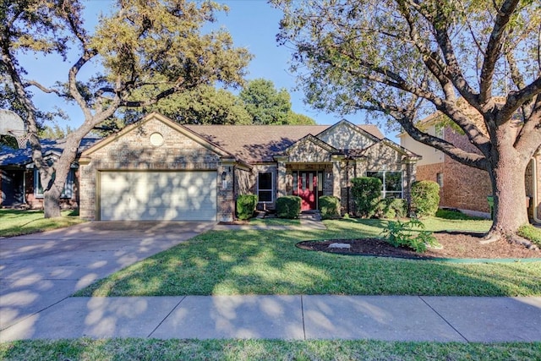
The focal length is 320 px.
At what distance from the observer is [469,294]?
4.54 meters

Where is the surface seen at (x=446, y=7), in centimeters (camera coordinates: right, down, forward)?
(370, -364, 663)

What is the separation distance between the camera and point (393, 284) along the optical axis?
4.89 m

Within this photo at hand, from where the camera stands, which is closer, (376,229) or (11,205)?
(376,229)

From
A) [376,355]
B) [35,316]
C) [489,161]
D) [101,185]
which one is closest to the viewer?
[376,355]

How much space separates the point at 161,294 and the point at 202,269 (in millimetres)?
1364

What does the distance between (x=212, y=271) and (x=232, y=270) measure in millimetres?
373

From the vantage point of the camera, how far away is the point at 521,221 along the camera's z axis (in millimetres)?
7742

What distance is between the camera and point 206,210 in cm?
1416

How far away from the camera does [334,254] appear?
707 cm

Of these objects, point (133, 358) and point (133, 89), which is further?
point (133, 89)

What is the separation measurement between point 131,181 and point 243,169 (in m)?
5.26

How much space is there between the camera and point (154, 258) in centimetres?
703

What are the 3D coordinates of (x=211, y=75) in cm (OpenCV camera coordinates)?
(-271, -483, 1454)

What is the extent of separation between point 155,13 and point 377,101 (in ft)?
30.0

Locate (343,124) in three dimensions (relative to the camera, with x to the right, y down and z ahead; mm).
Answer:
(4387, -3348, 18938)

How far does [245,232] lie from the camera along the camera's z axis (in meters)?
10.8

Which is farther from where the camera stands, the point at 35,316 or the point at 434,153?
the point at 434,153

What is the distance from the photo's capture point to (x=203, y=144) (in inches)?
553

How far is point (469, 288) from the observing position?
15.4 feet

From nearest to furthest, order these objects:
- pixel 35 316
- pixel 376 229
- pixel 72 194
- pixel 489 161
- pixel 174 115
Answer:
1. pixel 35 316
2. pixel 489 161
3. pixel 376 229
4. pixel 72 194
5. pixel 174 115

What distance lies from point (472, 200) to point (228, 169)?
41.4ft

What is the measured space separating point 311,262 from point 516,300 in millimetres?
3239
